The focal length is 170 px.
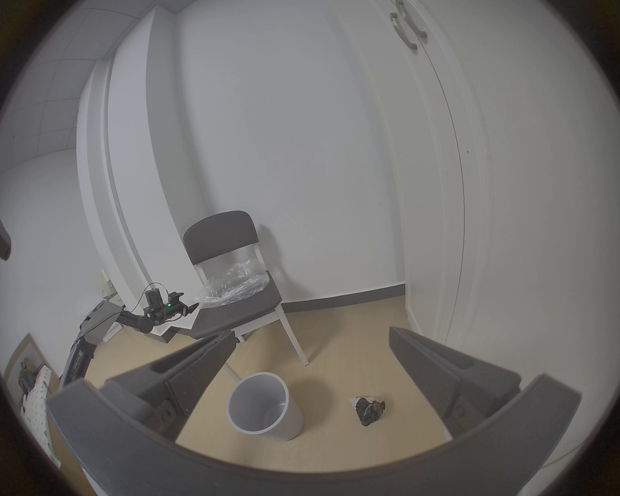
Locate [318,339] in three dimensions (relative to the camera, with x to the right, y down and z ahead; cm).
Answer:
(4.5, 51.7, 88.4)

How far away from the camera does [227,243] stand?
2.678 feet

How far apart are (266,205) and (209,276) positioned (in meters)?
0.519

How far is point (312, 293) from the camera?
3.587ft

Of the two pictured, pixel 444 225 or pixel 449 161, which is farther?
pixel 444 225

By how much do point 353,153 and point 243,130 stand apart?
1.988 feet

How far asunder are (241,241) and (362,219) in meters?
0.654

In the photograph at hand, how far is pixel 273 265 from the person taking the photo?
3.454 feet

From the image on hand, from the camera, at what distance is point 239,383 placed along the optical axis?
0.483 m

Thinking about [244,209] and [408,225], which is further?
[244,209]

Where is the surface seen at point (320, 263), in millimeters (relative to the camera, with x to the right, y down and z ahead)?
(57, 89, 1001)

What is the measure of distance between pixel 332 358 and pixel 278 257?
25.53 inches

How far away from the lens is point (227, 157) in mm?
830

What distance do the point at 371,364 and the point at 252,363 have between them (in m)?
0.642

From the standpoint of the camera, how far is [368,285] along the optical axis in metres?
1.013

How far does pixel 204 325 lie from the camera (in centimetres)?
53.8

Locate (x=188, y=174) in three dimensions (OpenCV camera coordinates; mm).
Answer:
(-748, -455, 829)

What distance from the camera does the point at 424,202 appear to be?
39.3cm

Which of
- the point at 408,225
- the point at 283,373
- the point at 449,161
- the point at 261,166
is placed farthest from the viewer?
the point at 261,166

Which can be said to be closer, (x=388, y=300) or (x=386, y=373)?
(x=386, y=373)

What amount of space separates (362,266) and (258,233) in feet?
2.145

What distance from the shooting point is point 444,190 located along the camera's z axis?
280 millimetres

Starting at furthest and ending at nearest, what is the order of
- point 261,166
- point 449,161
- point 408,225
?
point 261,166 > point 408,225 > point 449,161
